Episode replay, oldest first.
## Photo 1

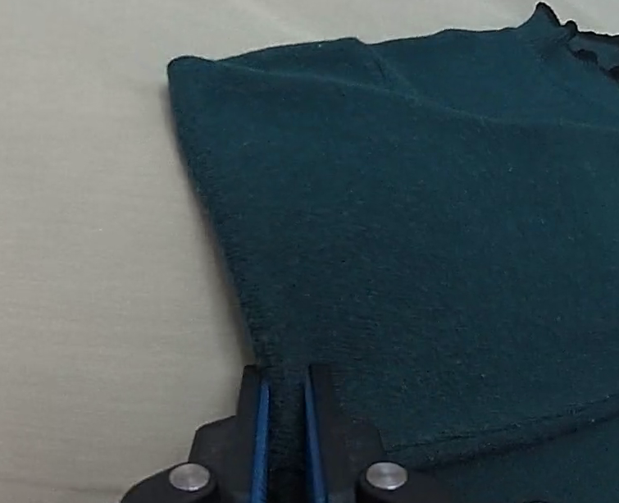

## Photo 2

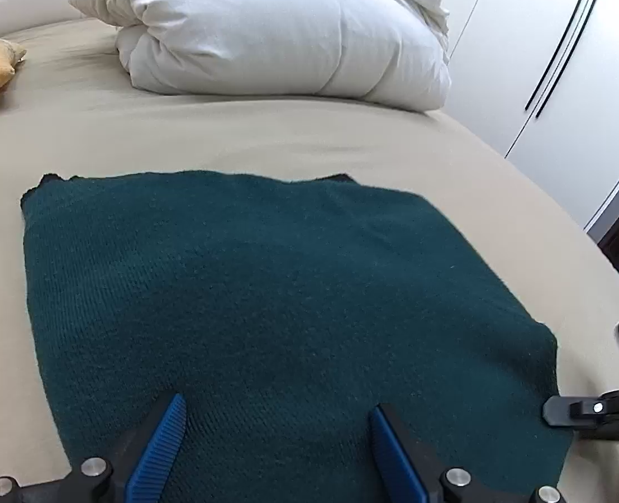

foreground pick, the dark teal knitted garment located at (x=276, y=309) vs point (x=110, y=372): point (x=110, y=372)
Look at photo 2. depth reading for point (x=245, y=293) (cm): 13
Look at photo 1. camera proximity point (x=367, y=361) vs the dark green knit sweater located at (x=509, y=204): point (x=367, y=361)
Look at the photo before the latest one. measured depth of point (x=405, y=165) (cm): 17
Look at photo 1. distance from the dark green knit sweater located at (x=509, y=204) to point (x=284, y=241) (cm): 8
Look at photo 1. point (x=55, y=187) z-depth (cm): 14
